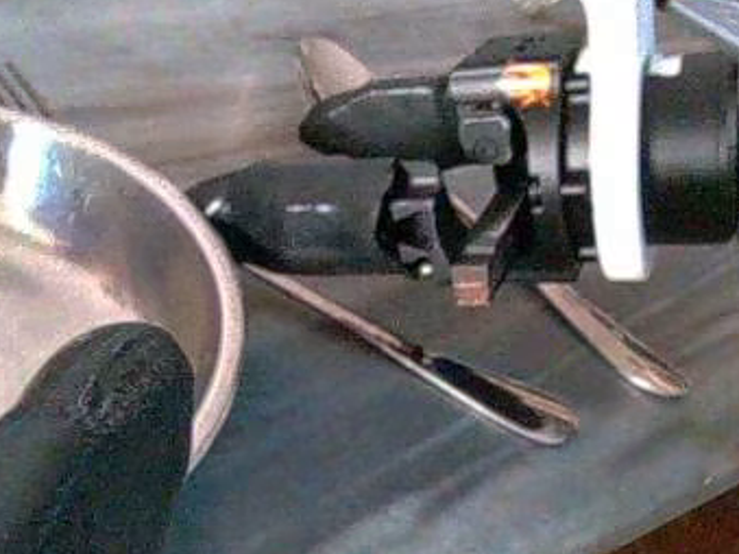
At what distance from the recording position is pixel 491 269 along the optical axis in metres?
0.22

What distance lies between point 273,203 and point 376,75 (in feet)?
0.61

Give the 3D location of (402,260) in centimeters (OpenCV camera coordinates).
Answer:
(0.9, -0.4, 22.9)

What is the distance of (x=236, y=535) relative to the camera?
0.654 ft

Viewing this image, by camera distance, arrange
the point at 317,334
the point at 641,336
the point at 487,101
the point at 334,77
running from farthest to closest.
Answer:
the point at 334,77 → the point at 641,336 → the point at 317,334 → the point at 487,101

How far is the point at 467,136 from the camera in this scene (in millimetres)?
235

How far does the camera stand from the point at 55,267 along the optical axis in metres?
0.24

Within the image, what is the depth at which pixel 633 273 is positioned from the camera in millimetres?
224

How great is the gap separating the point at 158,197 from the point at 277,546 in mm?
93

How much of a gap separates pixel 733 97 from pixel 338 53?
0.601 ft

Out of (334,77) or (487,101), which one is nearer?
(487,101)

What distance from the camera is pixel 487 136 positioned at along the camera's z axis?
231 millimetres

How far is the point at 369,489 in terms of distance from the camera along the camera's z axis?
8.57 inches

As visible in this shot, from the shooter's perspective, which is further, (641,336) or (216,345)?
(641,336)

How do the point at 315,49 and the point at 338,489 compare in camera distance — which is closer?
the point at 338,489

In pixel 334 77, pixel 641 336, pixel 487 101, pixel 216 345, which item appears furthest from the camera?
pixel 334 77

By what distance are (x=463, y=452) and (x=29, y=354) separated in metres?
0.11

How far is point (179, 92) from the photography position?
34.9 centimetres

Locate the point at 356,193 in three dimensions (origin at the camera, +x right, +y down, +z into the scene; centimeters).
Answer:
(-0.3, -2.1, 22.7)

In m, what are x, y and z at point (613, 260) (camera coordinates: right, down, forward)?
(0.062, -0.004, 0.222)

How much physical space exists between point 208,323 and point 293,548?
5.6 centimetres

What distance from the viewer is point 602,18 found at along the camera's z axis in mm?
208
